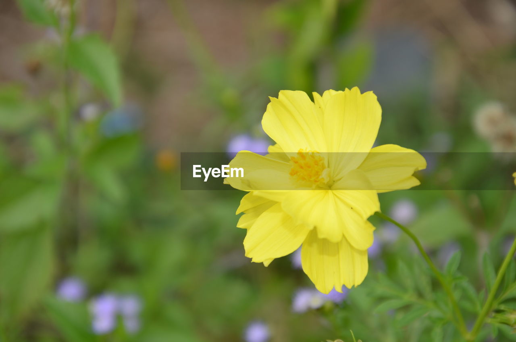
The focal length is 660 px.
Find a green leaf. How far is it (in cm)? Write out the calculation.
Location: (97, 65)
Opposite edges: (78, 37), (121, 101)
Apparent size = √((121 − 78)² + (101 − 37)²) = 77 px
Actual size ≈ 3.1 cm
Distance from the camera = focal length × actual size / apparent size = 660 × 3.1 / 77 = 26.6 cm
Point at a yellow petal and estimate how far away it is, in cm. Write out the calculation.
Location: (335, 213)
Opposite edges: (282, 201), (373, 228)
Apparent size = √((373 − 282)² + (228 − 201)²) = 95 px
Actual size ≈ 2.6 cm
Distance from the camera = focal length × actual size / apparent size = 660 × 2.6 / 95 = 18.1 cm
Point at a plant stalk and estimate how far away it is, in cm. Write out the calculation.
Location: (435, 272)
Opposite edges: (379, 211), (467, 336)
Apparent size = √((467 − 379)² + (336 − 211)²) = 153 px
Actual size ≈ 4.5 cm
Distance from the camera = focal length × actual size / apparent size = 660 × 4.5 / 153 = 19.4 cm
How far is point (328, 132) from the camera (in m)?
0.19
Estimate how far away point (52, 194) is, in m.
0.30
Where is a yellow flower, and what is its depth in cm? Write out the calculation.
Location: (320, 183)
Opposite edges: (303, 270), (346, 88)
Apparent size = √((346 − 303)² + (270 − 88)²) = 187 px
Actual size ≈ 5.3 cm
Distance from the camera = focal length × actual size / apparent size = 660 × 5.3 / 187 = 18.7 cm
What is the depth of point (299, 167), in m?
0.19
